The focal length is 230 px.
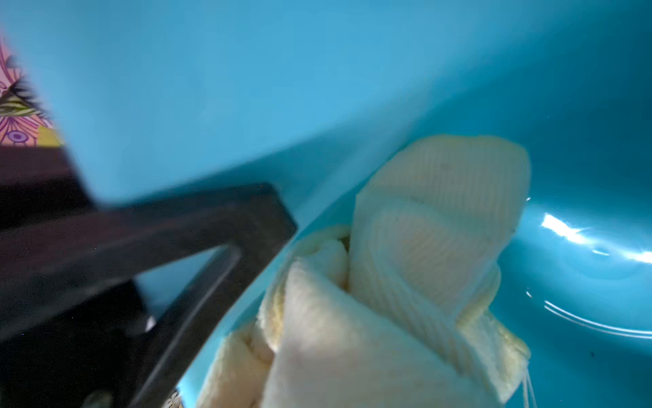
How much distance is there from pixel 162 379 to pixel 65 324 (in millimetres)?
27

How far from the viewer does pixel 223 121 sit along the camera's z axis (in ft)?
0.15

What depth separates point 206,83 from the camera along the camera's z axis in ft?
0.14

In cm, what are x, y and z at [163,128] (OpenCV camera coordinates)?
(-3.0, -1.3, 4.4)

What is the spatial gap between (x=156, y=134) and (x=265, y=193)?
2.4 centimetres

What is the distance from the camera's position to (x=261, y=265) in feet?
0.21

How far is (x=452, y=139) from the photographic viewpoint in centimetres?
6.4

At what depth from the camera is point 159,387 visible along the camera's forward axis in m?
0.06

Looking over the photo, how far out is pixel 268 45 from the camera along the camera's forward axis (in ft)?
0.14

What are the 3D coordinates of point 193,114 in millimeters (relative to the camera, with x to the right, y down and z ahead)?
(-24, -15, 44)

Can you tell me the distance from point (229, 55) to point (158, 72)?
0.53 inches

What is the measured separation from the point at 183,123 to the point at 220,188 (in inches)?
0.63

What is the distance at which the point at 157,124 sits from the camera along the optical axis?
4.3cm

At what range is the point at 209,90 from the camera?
0.140ft

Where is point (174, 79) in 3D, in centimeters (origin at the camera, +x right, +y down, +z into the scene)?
(-2.6, -2.0, 4.1)

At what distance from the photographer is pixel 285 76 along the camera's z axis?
0.150 ft
